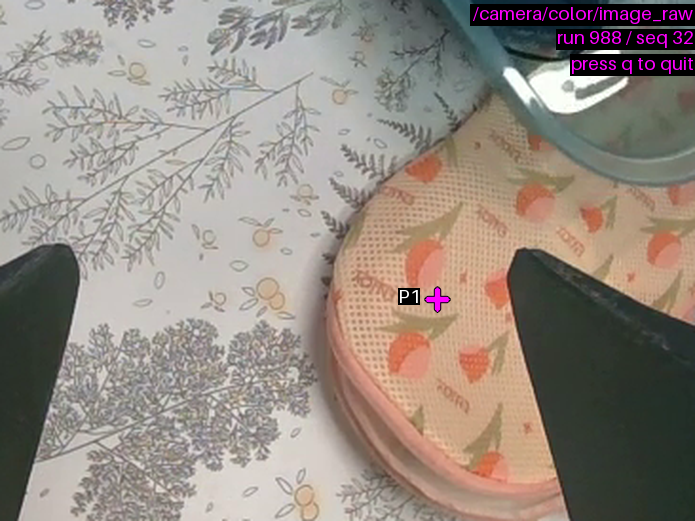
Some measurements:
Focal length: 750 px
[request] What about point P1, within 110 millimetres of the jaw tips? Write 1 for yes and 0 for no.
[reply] 0
